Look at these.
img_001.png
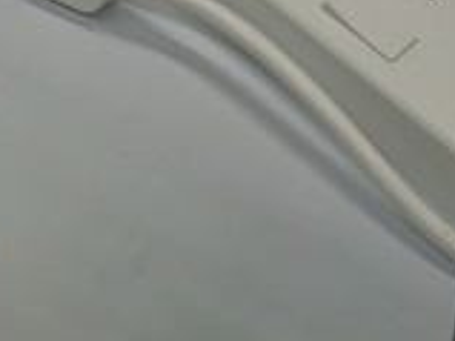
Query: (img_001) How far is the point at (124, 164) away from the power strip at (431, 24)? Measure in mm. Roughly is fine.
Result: Roughly 105mm
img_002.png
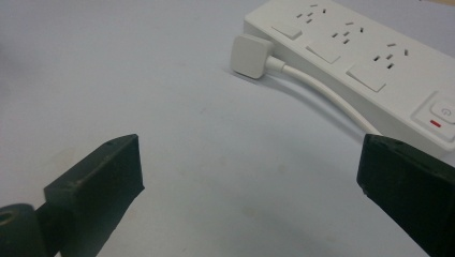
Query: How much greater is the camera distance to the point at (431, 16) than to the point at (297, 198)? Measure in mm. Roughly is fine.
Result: Roughly 89mm
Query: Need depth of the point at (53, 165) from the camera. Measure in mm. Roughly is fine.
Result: Roughly 203mm
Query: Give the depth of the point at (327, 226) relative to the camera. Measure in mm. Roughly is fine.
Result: Roughly 161mm
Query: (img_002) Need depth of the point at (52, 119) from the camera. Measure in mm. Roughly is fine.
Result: Roughly 229mm
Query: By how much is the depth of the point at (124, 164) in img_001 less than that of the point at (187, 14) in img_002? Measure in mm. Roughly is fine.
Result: 102mm
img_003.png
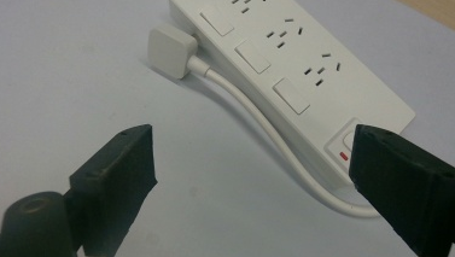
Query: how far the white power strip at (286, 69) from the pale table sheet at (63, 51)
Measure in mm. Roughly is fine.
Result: Roughly 190mm
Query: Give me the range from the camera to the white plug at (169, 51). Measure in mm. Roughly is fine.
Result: Roughly 202mm
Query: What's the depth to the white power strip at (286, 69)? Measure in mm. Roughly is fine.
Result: Roughly 206mm
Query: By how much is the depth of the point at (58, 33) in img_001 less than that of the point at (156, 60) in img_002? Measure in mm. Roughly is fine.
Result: 40mm
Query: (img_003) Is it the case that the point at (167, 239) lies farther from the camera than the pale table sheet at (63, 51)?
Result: No
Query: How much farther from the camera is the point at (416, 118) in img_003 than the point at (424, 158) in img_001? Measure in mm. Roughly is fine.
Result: 35mm
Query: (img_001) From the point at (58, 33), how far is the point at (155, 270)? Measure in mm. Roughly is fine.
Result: Roughly 95mm
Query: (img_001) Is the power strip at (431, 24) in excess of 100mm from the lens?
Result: Yes
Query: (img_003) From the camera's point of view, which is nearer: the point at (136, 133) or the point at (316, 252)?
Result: The point at (136, 133)
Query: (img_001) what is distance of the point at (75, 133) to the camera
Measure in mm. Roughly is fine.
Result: Roughly 202mm
